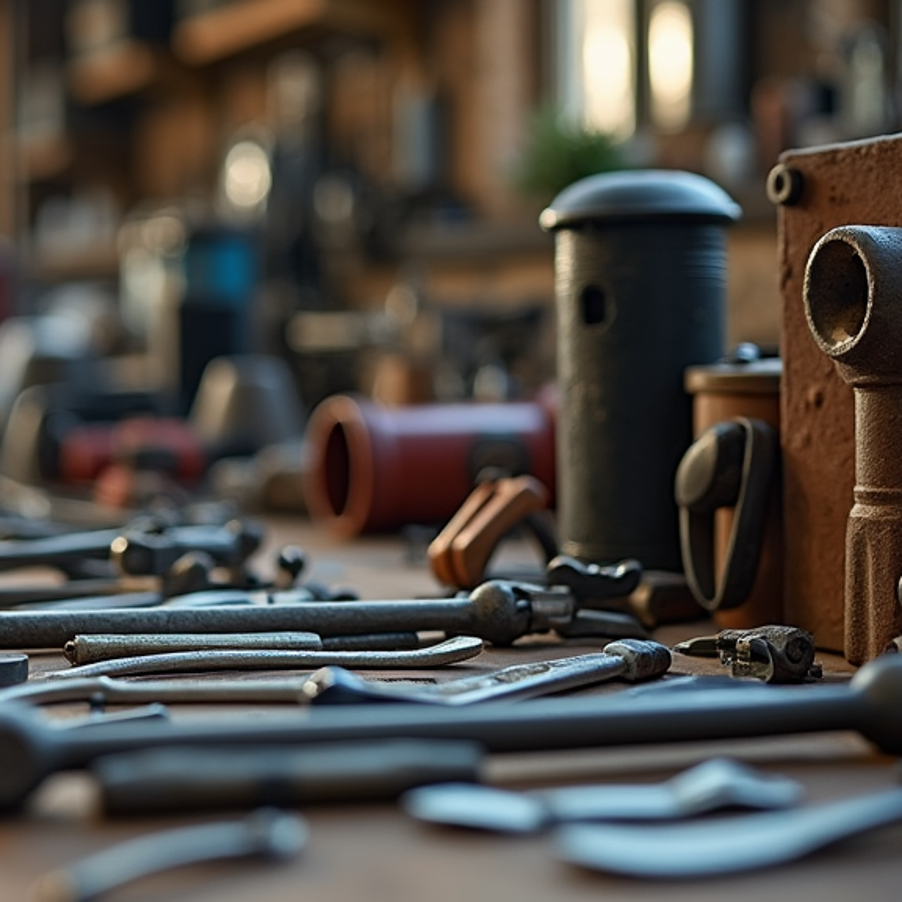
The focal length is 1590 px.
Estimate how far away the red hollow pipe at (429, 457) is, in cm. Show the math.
Edges: (306, 462), (555, 462)
True size across the view ≈ 25.7 cm
Apparent size = 555 - 306 = 249 px
Distance from the camera = focal length · true size / apparent size = 1590 · 25.7 / 249 = 164.1 cm
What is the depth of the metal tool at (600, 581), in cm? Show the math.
Edges: (545, 576), (640, 582)
True size across the view ≈ 6.4 cm
Apparent size = √((640 - 545)² + (582 - 576)²) = 95 px
Distance from the camera = focal length · true size / apparent size = 1590 · 6.4 / 95 = 107.1 cm
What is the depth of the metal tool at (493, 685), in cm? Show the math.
Edges: (302, 694), (671, 660)
True size across the view ≈ 19.4 cm
Apparent size = √((671 - 302)² + (694 - 660)²) = 371 px
Distance from the camera = focal length · true size / apparent size = 1590 · 19.4 / 371 = 83.1 cm
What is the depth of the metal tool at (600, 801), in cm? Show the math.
Edges: (409, 814), (794, 781)
True size across the view ≈ 14.6 cm
Apparent size = √((794 - 409)² + (814 - 781)²) = 386 px
Distance from the camera = focal length · true size / apparent size = 1590 · 14.6 / 386 = 60.1 cm
